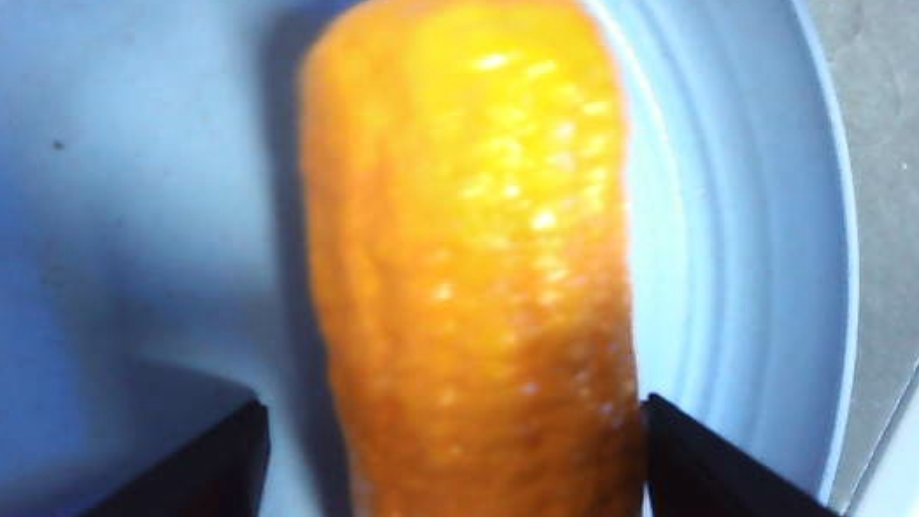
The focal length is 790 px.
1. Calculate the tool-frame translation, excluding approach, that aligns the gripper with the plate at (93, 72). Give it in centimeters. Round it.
Left 6 centimeters, up 5 centimeters.
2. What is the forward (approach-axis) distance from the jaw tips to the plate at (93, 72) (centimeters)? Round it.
Approximately 3 centimeters.
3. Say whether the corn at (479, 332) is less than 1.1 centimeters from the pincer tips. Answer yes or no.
No.
